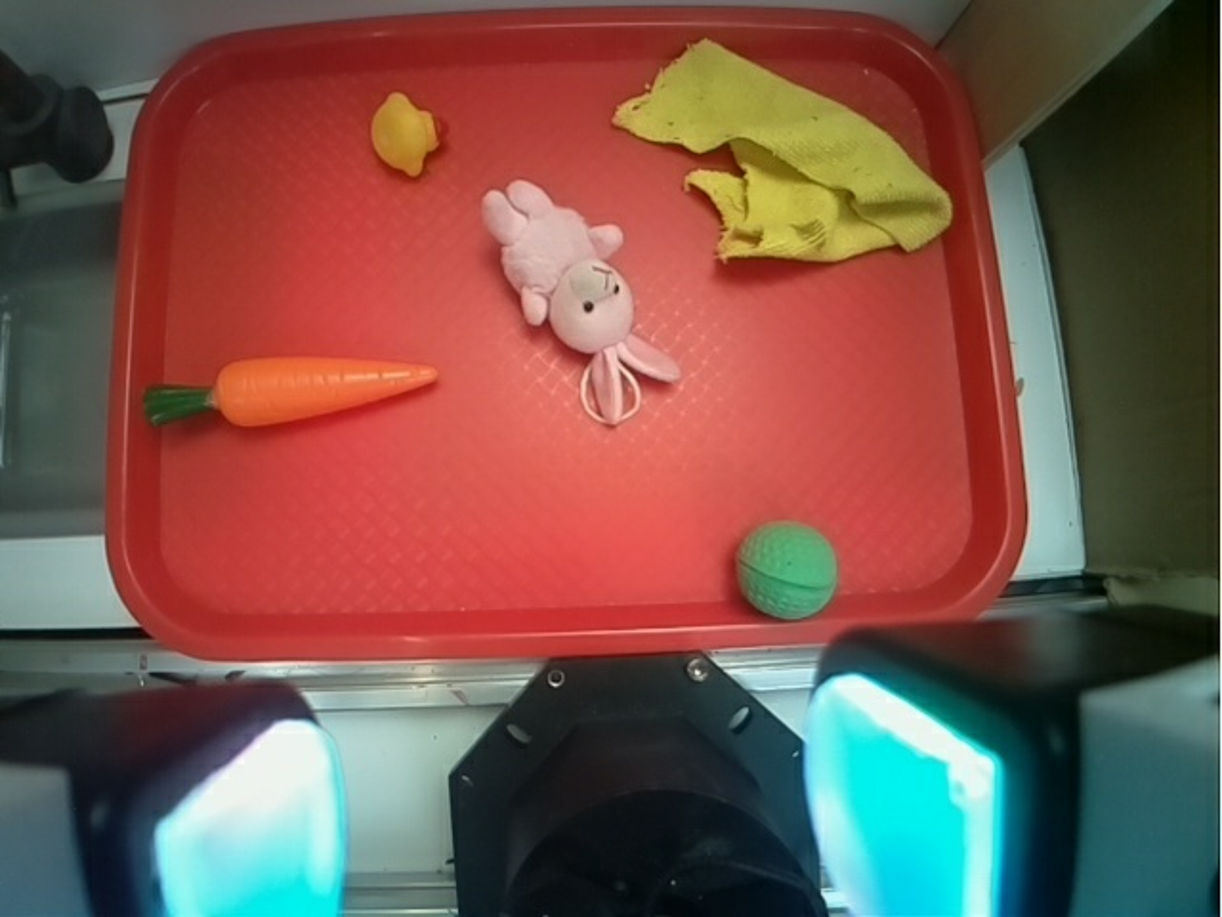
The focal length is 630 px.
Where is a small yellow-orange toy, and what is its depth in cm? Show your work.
Position in the image: (407, 134)
Opposite edges: (375, 115), (429, 154)
Apparent span = √((429 - 375)² + (154 - 115)²) = 67 px
True span ≈ 3.0 cm
Distance = focal length · true span / apparent span = 630 · 3.0 / 67 = 28.2 cm
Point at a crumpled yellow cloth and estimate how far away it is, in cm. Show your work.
Position in the image: (804, 163)
Opposite edges: (674, 60), (859, 252)
Apparent span = √((859 - 674)² + (252 - 60)²) = 267 px
True span ≈ 12.6 cm
Distance = focal length · true span / apparent span = 630 · 12.6 / 267 = 29.7 cm
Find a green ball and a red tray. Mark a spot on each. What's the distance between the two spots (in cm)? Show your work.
Green ball: pixel (785, 572), depth ≈ 25.7 cm
Red tray: pixel (573, 575), depth ≈ 27.9 cm
Offset across the image ≈ 8.7 cm
Depth offset = 27.9 - 25.7 = 2.2 cm
Distance = √(offset across the image² + depth offset²) = √(8.7² + 2.2²) = 9.0 cm
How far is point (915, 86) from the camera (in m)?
0.294
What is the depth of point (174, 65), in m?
0.286
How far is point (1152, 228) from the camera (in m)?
0.234
